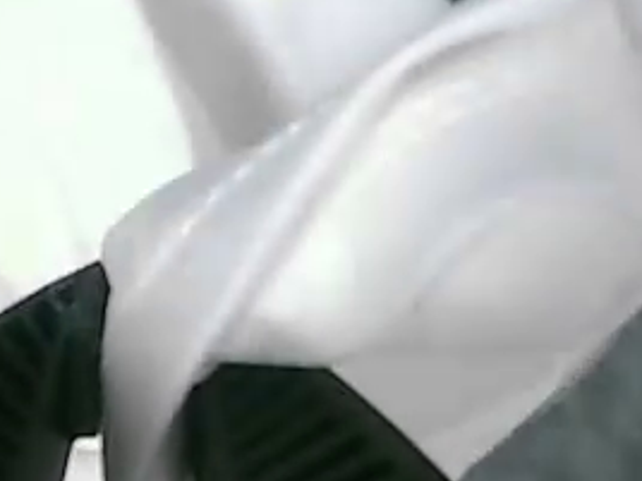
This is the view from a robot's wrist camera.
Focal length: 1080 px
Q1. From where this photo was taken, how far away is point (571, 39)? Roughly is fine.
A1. 5in

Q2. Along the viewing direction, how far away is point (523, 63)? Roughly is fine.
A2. 5in

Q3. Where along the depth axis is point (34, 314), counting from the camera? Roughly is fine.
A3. 5in

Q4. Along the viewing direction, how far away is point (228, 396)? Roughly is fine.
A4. 4in

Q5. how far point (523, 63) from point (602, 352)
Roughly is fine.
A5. 5in

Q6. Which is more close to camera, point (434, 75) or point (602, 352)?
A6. point (434, 75)

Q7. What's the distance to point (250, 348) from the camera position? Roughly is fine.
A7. 5in

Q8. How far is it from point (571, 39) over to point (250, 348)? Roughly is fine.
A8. 2in

